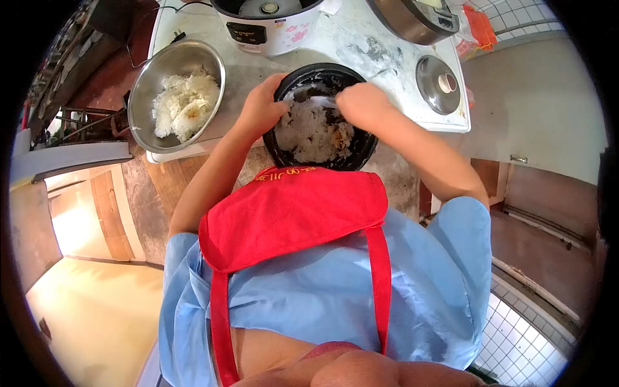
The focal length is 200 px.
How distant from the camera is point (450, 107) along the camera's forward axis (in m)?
0.482

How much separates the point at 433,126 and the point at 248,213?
58.8 cm

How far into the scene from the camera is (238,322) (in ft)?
0.474

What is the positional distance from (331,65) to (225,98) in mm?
270

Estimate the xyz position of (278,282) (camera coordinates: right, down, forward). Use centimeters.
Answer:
(-3.1, 7.9, 17.1)

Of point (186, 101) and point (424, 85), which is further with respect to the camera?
point (424, 85)

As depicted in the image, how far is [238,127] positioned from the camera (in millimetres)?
271

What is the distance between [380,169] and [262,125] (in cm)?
124.1

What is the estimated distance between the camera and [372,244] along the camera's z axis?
171mm

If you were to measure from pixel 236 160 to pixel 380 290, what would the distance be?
270 mm

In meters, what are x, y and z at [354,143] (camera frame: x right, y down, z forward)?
(0.101, -0.126, 0.443)

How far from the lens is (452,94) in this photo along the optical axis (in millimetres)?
457

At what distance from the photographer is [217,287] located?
16.0cm

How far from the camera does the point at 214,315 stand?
5.58 inches

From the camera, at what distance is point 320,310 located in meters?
0.138

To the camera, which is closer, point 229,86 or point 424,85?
point 229,86

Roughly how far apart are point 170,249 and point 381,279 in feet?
0.930

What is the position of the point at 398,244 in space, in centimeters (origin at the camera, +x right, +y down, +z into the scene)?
(9.2, 5.0, 19.2)

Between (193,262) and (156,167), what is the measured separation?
1.399 meters

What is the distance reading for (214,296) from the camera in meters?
0.154
